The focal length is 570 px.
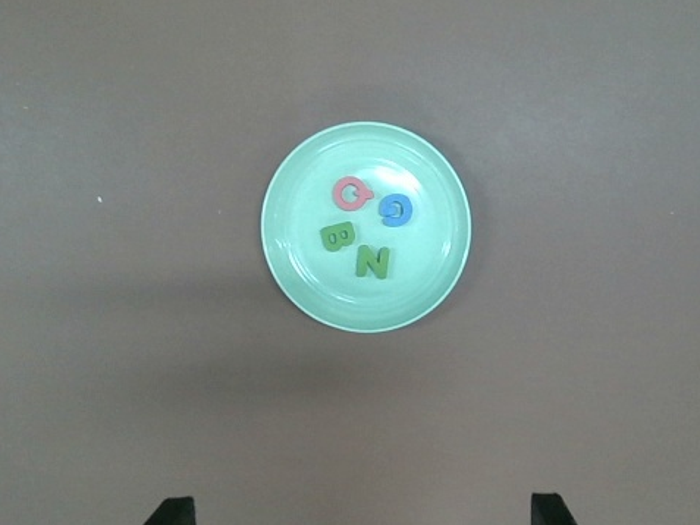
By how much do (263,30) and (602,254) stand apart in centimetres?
39.0

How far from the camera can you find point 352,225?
0.56m

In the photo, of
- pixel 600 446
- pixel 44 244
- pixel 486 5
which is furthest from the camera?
pixel 44 244

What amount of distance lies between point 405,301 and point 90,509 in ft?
1.38

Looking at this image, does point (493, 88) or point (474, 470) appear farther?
point (474, 470)

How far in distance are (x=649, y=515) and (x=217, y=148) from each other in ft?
1.93

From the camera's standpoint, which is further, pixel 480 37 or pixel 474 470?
pixel 474 470

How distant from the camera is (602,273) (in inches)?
21.39

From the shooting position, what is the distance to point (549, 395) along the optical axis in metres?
0.56

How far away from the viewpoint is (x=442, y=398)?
575mm

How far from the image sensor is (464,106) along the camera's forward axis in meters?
0.54

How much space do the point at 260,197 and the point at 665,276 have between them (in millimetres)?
408

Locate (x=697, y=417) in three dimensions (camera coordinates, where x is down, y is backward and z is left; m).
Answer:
(0.160, -0.548, -0.361)

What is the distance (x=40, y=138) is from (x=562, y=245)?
1.713ft

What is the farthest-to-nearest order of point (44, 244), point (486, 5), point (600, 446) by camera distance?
point (44, 244), point (600, 446), point (486, 5)

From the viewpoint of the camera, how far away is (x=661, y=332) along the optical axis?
0.54m

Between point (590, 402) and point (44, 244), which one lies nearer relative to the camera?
point (590, 402)

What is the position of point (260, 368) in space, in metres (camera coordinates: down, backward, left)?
(0.111, -0.592, 0.092)

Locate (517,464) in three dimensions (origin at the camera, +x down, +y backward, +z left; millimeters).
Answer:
(213, -574, -177)

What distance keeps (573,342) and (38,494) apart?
599 mm

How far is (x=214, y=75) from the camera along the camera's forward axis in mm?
563

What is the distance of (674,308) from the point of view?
0.54m

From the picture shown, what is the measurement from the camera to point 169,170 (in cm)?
57.8
